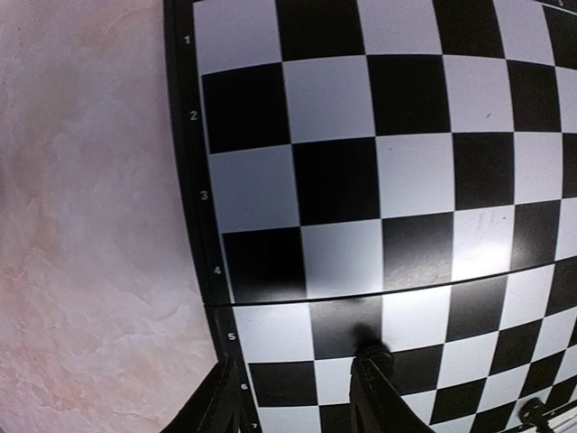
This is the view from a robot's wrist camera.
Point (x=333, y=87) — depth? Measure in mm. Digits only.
111
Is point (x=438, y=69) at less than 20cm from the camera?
Yes
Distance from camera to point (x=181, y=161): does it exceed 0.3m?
No
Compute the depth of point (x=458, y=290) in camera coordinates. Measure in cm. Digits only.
12.6
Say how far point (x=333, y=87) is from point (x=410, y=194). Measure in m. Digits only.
0.050
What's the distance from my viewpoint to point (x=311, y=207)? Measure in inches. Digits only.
4.8
